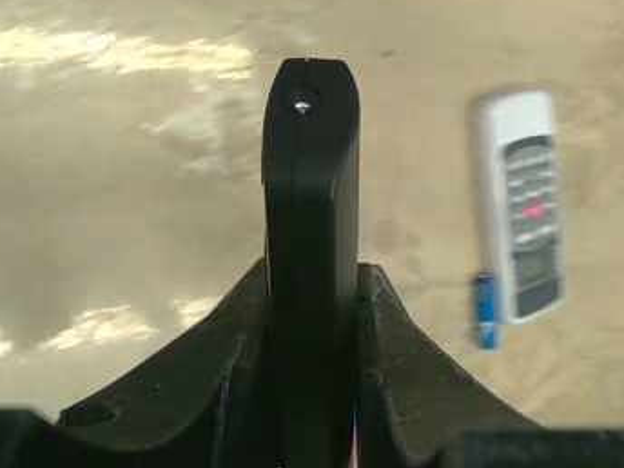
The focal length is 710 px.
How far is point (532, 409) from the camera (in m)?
0.443
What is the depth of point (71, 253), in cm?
26.9
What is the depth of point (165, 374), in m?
0.085
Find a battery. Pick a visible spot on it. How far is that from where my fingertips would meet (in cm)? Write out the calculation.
Where the fingertips would meet: pixel (320, 273), depth: about 14.8 cm
Battery: pixel (487, 303), depth: about 40.0 cm
Ahead = object depth - fingertip depth = 40.0 - 14.8 = 25.2 cm
Right of the fingertips: about 8.0 cm
Down from the fingertips: about 5.9 cm
Straight-line distance = sqrt(ahead^2 + right^2 + down^2) = sqrt(25.2^2 + 8.0^2 + 5.9^2) = 27.1 cm
